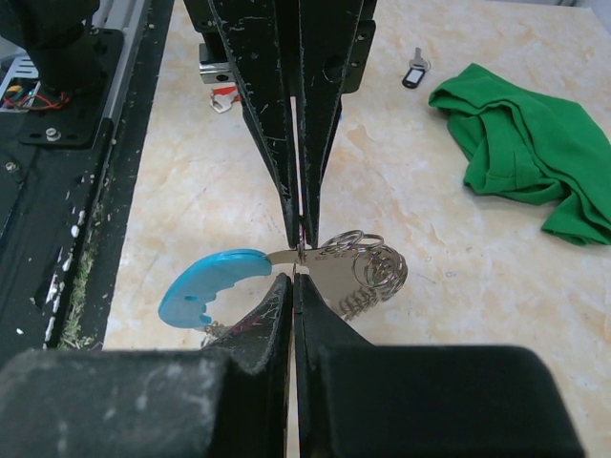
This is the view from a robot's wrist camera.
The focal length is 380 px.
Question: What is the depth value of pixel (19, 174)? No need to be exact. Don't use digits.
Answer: thirty-six centimetres

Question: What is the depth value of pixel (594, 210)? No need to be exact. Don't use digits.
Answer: thirty-eight centimetres

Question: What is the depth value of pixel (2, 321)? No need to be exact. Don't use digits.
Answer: thirty centimetres

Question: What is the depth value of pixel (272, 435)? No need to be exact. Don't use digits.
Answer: six centimetres

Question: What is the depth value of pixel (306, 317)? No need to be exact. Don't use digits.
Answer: ten centimetres

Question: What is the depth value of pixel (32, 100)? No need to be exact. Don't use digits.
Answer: forty centimetres

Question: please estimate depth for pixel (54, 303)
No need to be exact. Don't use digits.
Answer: thirty-one centimetres

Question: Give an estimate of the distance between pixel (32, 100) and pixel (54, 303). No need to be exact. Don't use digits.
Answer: twenty-four centimetres

